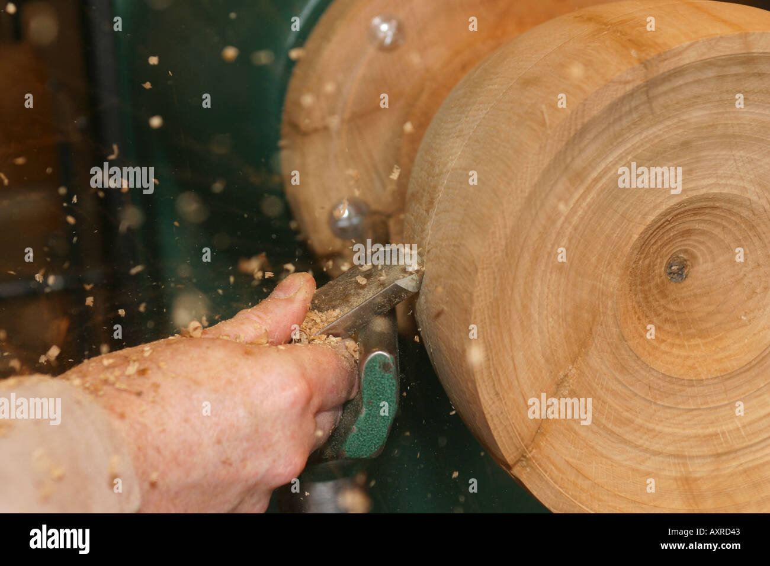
Q: Which one is deeper in the image, the chisel metal blade or point (x=113, y=228)?
A: Point (x=113, y=228).
Q: I need the actual distance from the chisel metal blade @ (x=366, y=294) to point (x=145, y=427), not the on-screen one.
A: 108 mm.
Q: When you look at this picture and think about how far things are from the camera, which would you say is nearer, point (x=145, y=427) or point (x=201, y=112)?
A: Point (x=145, y=427).
Q: Please tell me the depth of point (x=138, y=466) as seen from the camera.
A: 293 mm.
